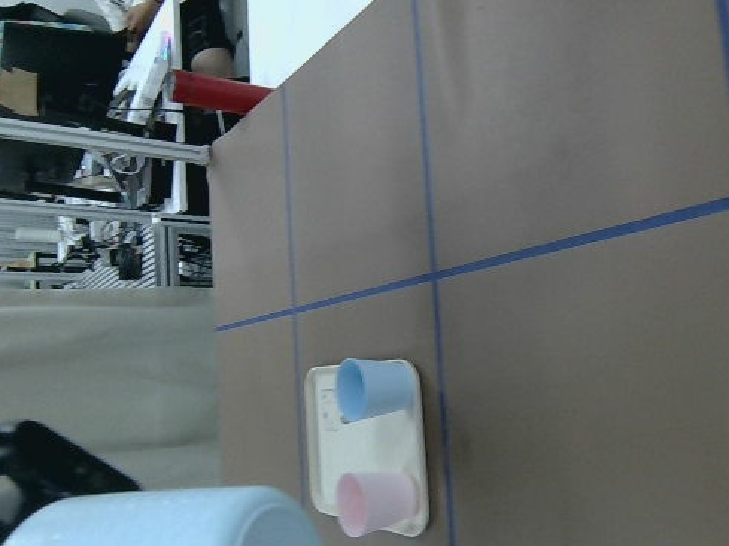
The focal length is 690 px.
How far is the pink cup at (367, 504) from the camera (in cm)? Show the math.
Physical size ≈ 10.1 cm
Opposite edges: (337, 504), (418, 504)
Apparent size = 418 - 337 = 81 px
Depth = focal length * physical size / apparent size = 690 * 10.1 / 81 = 86.0 cm
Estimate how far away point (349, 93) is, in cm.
101.3
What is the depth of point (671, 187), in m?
0.57
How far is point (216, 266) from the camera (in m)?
1.49
